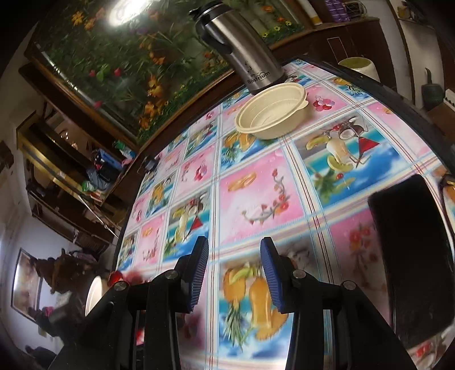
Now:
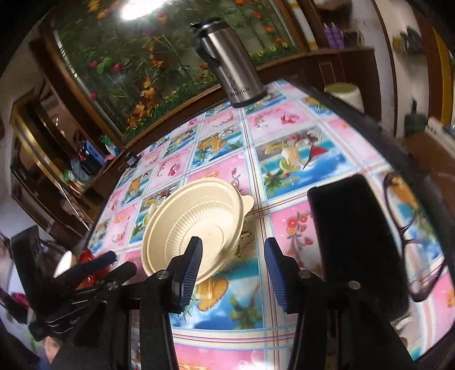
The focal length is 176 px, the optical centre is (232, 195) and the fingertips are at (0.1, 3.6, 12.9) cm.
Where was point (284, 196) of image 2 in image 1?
[342, 203]
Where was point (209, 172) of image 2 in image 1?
[244, 174]
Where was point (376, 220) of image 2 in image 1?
[438, 230]
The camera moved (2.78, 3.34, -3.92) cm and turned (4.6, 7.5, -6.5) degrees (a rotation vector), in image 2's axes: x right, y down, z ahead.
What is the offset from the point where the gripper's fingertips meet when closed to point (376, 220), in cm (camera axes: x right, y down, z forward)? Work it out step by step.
In image 1: (438, 230)
Lens distortion: too large to triangulate
Estimated depth ≈ 12.8 cm
Right of the camera ≈ 14.2 cm
Down from the camera ≈ 2.5 cm
From the fingertips = (right, down, depth) - fingertips = (14.2, 2.5, 12.8) - (0.1, 3.6, 12.9) = (14.1, -1.1, -0.1) cm
Would the fingertips close on that exact spot? no
